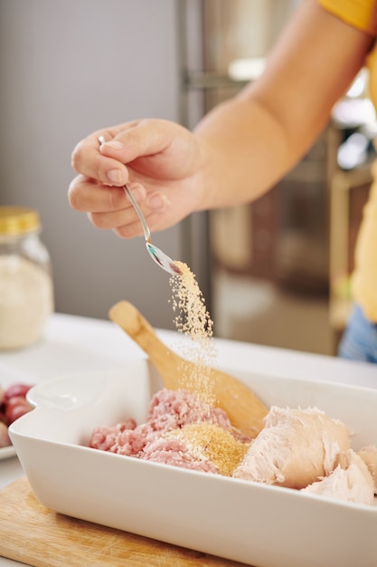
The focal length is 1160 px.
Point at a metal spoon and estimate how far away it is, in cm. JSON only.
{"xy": [147, 234], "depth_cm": 104.2}
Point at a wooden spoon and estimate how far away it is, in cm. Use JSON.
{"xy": [184, 371], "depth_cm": 109.3}
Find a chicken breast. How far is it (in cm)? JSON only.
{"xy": [294, 448], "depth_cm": 92.2}
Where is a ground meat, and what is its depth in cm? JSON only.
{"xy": [160, 428], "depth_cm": 102.0}
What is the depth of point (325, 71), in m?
1.338
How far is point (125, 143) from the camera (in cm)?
104.7
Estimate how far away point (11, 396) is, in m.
1.127
